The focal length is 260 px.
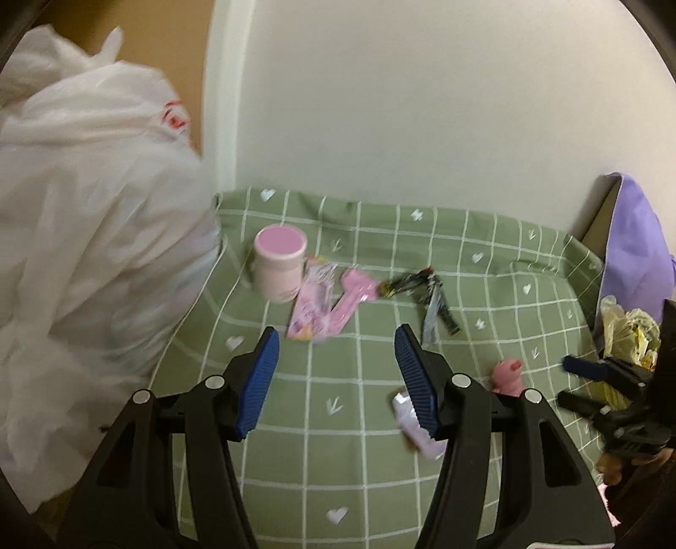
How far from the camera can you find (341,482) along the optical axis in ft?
0.472

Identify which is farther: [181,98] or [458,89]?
[458,89]

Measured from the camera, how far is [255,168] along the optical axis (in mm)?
276

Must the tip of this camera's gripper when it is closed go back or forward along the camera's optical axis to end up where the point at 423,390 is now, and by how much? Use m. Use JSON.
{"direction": "back", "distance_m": 0.052}

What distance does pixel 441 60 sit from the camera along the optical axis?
185mm

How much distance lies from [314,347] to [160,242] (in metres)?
0.159

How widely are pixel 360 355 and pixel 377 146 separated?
0.713 feet

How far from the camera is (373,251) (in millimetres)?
306

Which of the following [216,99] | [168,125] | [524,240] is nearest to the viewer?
[168,125]

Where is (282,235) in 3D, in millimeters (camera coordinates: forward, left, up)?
(232, 47, 32)

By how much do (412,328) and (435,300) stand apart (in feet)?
0.154

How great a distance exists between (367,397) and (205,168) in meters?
0.254

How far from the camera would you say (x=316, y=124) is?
242 millimetres

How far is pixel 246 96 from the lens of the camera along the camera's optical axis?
0.706 ft

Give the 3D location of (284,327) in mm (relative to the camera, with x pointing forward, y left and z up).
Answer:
(236, 47, -53)

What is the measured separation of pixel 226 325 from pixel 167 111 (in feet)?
0.613

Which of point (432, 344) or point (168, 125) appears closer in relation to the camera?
point (168, 125)

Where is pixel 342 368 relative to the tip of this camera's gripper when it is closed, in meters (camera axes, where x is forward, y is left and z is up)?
(0.088, -0.007, -0.051)

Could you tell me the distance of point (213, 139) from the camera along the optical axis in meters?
0.203

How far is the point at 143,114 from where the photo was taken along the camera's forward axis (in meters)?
0.106

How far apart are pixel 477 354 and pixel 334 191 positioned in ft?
0.837

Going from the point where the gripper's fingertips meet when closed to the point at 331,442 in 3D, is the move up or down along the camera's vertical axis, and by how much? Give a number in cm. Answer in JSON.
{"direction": "down", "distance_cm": 9.6}

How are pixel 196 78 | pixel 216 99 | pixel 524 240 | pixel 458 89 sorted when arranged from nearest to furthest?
pixel 196 78 < pixel 216 99 < pixel 458 89 < pixel 524 240

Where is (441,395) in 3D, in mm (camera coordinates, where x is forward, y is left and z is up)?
(70, -34, -39)

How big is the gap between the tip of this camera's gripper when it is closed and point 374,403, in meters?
0.109

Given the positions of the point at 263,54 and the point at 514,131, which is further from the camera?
the point at 514,131

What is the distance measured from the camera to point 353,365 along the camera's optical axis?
0.731 ft
